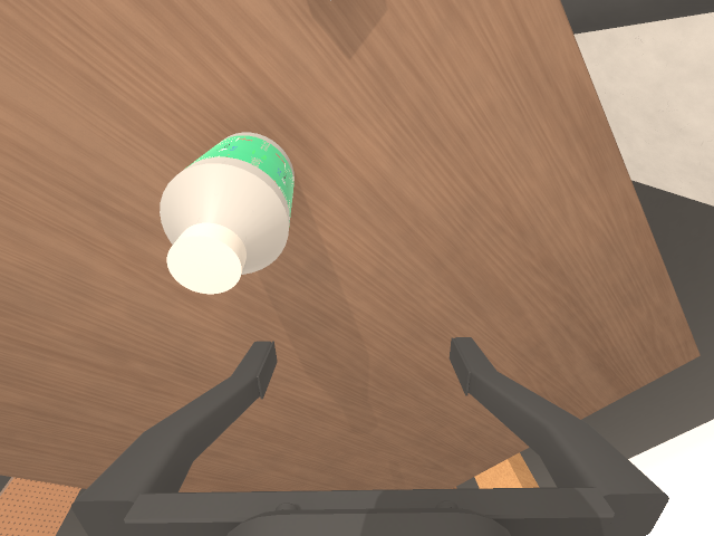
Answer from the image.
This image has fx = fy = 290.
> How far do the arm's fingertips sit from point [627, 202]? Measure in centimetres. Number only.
35.8
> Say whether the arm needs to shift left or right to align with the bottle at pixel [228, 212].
left
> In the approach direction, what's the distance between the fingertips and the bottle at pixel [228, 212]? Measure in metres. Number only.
0.028
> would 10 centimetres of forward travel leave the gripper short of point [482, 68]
Yes.
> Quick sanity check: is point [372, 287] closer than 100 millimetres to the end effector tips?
No.
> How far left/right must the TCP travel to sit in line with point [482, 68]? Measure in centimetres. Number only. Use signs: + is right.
9.4
